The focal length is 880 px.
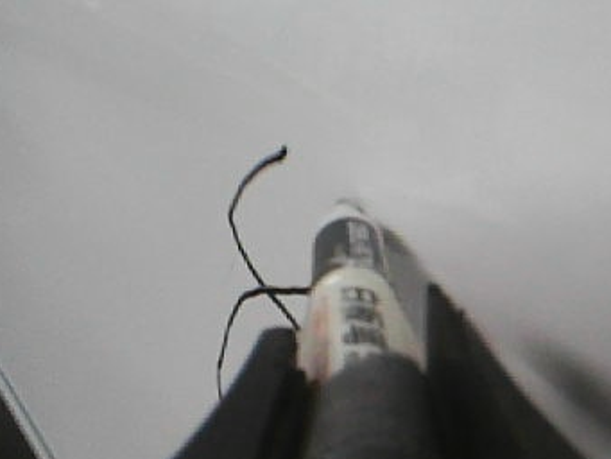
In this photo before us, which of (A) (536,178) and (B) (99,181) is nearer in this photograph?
(A) (536,178)

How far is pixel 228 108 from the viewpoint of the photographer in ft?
0.820

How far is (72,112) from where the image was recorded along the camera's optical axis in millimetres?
333

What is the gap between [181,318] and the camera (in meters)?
0.314

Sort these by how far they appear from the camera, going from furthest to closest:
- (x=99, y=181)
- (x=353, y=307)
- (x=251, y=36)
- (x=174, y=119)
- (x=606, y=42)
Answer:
(x=99, y=181)
(x=174, y=119)
(x=251, y=36)
(x=606, y=42)
(x=353, y=307)

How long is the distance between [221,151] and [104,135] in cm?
7.3

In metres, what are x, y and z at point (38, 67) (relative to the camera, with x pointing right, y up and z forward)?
(-0.104, 0.064, 0.349)

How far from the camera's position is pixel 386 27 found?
18.7 centimetres

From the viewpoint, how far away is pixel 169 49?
26.4cm

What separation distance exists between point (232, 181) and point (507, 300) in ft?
0.343

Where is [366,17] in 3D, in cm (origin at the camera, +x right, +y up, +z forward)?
(1.3, 4.7, 19.1)

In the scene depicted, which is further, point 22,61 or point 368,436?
point 22,61

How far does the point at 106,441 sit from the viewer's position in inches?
16.32

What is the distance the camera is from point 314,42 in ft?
0.685

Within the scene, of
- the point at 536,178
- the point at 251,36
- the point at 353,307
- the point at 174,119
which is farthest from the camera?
the point at 174,119

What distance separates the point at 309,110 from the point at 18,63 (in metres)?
0.194

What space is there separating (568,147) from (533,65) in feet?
0.054

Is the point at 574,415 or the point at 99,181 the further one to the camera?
the point at 99,181

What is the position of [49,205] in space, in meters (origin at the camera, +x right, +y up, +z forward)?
(-0.109, 0.011, 0.384)

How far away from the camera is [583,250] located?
164 mm

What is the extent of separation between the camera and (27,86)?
0.365m

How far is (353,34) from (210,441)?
130mm

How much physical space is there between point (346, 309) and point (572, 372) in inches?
2.92
